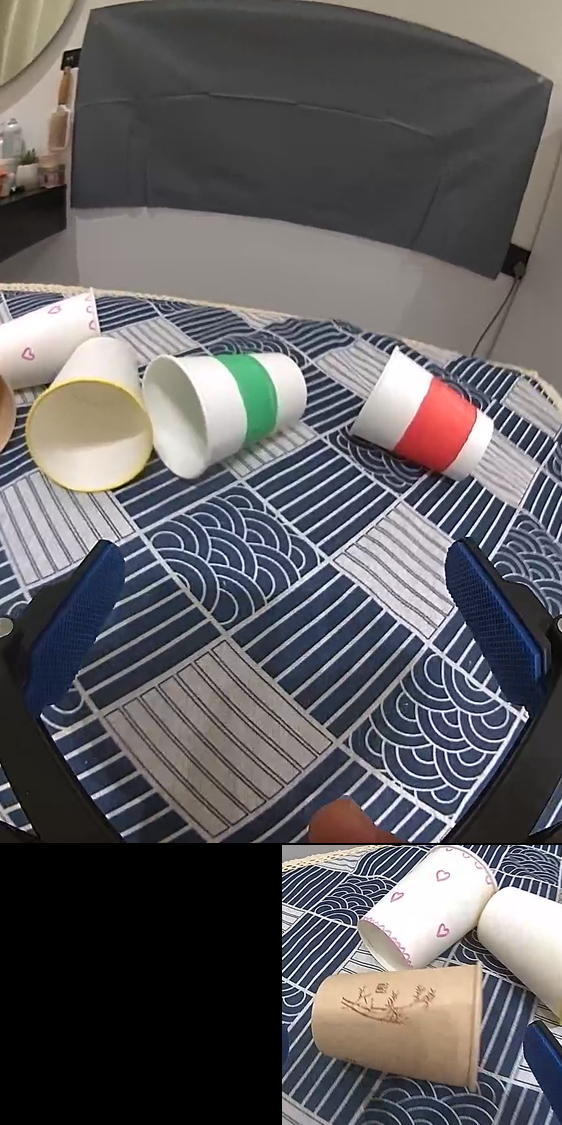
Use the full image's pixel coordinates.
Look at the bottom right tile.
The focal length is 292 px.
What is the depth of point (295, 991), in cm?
21.1
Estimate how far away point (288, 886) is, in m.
0.309
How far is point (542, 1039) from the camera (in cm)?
9.6
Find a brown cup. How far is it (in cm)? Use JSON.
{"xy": [401, 1022], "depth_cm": 12.8}
